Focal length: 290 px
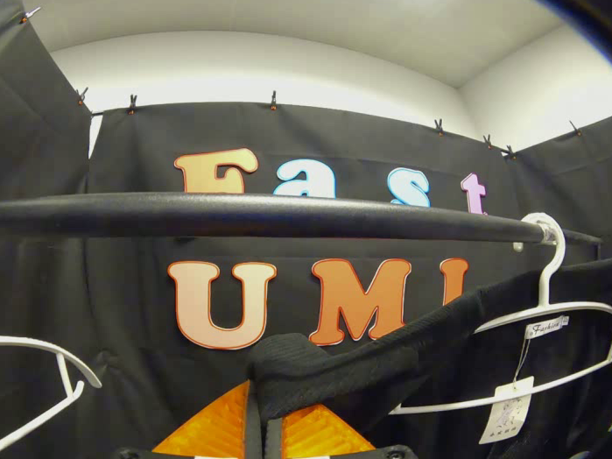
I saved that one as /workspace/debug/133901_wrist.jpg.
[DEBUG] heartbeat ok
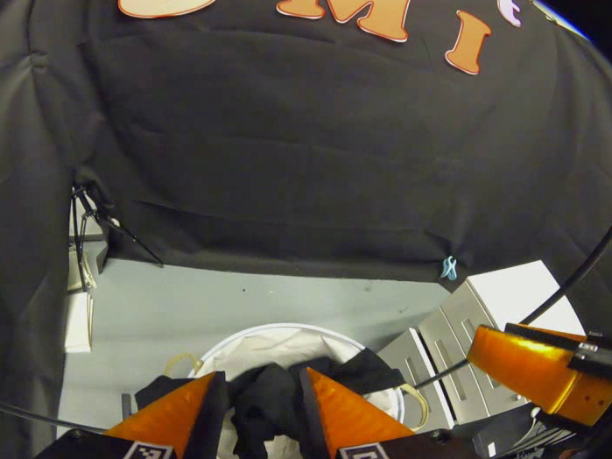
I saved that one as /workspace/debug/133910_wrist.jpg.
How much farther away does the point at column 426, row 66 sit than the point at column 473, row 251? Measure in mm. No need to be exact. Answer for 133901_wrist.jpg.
around 1159 mm
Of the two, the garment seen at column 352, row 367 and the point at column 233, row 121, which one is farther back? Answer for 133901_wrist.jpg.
the point at column 233, row 121
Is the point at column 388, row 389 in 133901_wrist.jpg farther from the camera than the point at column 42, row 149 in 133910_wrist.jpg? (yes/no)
no
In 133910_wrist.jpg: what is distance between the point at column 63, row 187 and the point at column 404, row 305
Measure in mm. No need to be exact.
around 1484 mm
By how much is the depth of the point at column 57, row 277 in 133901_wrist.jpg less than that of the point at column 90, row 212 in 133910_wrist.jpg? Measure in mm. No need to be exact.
214 mm
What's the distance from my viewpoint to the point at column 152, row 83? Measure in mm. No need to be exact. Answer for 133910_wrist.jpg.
around 542 mm
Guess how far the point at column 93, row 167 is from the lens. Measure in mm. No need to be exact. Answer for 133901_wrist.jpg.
around 750 mm
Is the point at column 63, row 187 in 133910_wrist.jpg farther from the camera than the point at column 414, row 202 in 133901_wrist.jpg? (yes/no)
no
